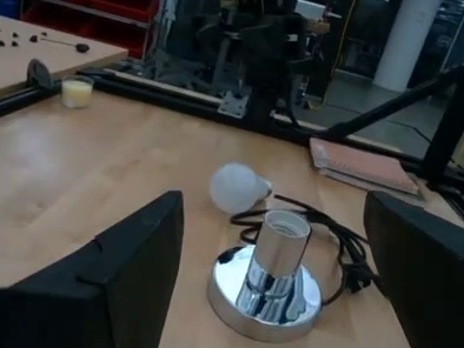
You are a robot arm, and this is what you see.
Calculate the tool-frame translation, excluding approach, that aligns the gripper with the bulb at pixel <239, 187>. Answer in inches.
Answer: In gripper coordinates, pointing the fingers straight at the bulb at pixel <239, 187> calls for a shift of 0.4 in left and 5.7 in down.
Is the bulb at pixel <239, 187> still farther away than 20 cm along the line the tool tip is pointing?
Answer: yes
